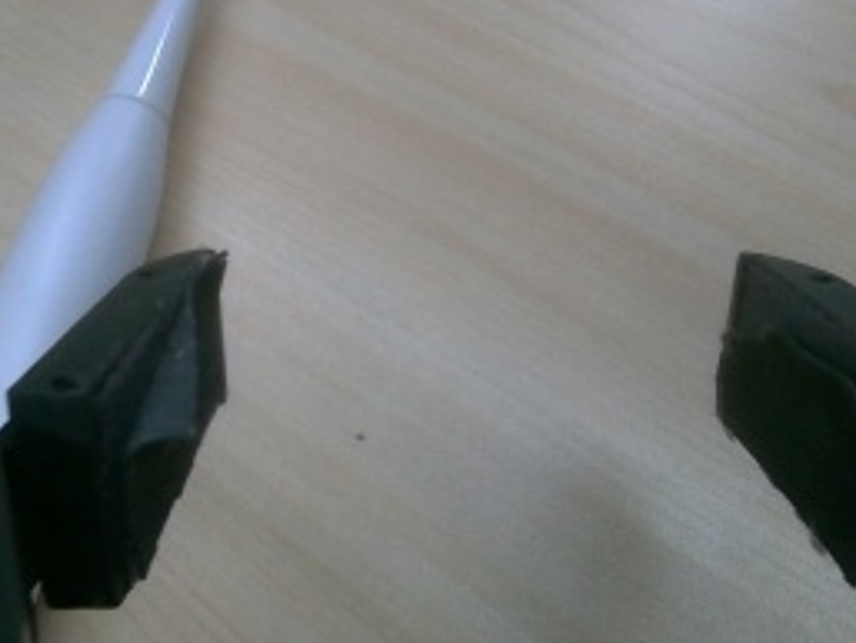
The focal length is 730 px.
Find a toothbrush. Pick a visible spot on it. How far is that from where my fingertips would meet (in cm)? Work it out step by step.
Where the fingertips would meet: at (461, 298), depth ~ 11.2 cm
Toothbrush: at (94, 208), depth ~ 14.7 cm
Forward = object depth - fingertip depth = 14.7 - 11.2 = 3.5 cm
Right of the fingertips ~ -7.2 cm
Down from the fingertips ~ -1.6 cm
Straight-line distance = sqrt(forward**2 + right**2 + down**2) = sqrt(3.5**2 + (-7.2)**2 + (-1.6)**2) = 8.2 cm
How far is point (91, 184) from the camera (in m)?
0.149
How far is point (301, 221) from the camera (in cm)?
16.3
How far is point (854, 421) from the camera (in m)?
0.073
